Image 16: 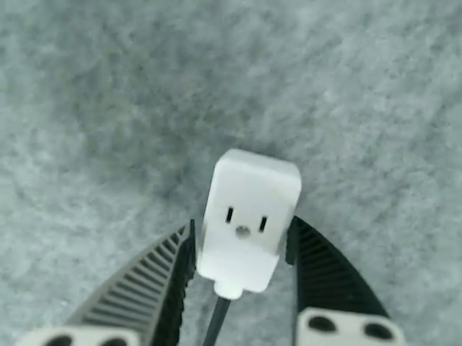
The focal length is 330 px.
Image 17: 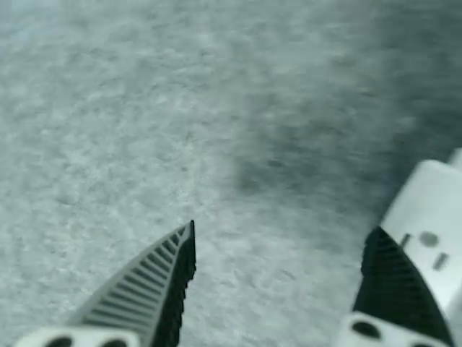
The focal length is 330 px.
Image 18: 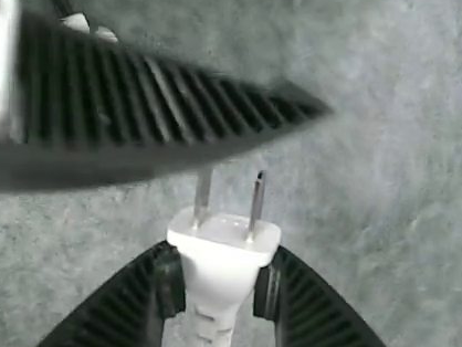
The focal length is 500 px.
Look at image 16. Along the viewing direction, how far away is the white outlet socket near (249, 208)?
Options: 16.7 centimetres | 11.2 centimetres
11.2 centimetres

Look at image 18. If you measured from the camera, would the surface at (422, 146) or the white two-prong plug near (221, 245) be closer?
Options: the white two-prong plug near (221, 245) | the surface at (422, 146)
the white two-prong plug near (221, 245)

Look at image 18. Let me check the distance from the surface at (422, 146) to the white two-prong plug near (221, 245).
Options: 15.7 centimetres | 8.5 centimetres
15.7 centimetres

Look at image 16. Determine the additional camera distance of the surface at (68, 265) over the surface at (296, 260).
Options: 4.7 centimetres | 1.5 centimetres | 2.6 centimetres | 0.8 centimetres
4.7 centimetres

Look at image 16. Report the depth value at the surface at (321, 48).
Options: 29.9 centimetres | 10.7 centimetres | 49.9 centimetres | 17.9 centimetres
10.7 centimetres

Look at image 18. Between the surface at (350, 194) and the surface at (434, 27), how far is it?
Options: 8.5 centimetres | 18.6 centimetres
8.5 centimetres

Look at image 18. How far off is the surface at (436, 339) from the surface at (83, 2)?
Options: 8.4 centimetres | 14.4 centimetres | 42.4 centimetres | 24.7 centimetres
24.7 centimetres

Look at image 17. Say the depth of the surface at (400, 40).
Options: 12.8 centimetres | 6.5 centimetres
12.8 centimetres

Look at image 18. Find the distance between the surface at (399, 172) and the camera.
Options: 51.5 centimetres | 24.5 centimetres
24.5 centimetres

